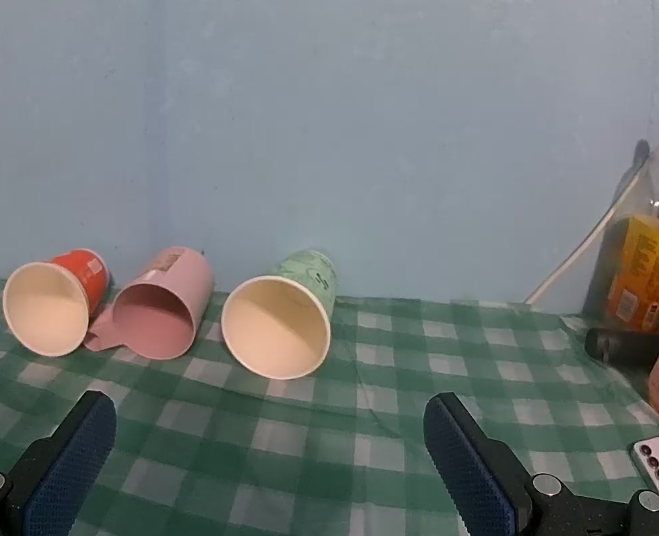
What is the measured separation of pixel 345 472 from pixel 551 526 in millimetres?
205

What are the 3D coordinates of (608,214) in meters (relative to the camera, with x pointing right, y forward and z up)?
(0.337, 0.415, 0.067)

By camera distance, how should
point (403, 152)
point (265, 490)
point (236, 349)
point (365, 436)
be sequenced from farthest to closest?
point (403, 152), point (236, 349), point (365, 436), point (265, 490)

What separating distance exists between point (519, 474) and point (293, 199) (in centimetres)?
35.7

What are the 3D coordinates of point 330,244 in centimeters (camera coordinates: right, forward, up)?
(0.1, 42.6, 2.4)

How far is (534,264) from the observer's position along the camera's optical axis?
17.45 inches

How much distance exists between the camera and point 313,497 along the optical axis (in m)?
0.221

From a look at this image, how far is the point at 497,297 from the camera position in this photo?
0.458m

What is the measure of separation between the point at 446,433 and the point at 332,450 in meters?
0.183

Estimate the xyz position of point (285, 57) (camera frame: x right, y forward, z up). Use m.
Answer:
(-0.035, 0.348, 0.194)

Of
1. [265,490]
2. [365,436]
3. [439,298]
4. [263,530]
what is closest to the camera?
[263,530]

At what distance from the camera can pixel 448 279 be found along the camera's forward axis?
447 mm

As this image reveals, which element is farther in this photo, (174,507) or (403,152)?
(403,152)

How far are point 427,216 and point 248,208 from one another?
182 mm

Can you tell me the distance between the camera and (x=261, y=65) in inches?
13.79

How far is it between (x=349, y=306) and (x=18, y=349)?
33.5 cm

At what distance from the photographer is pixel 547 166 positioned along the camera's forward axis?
0.397m

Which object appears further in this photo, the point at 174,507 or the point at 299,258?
the point at 299,258

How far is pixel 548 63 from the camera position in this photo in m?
0.351

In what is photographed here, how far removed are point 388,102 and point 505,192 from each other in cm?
15.4

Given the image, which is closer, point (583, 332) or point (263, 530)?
point (263, 530)

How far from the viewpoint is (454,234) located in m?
0.427

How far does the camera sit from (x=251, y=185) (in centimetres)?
39.7
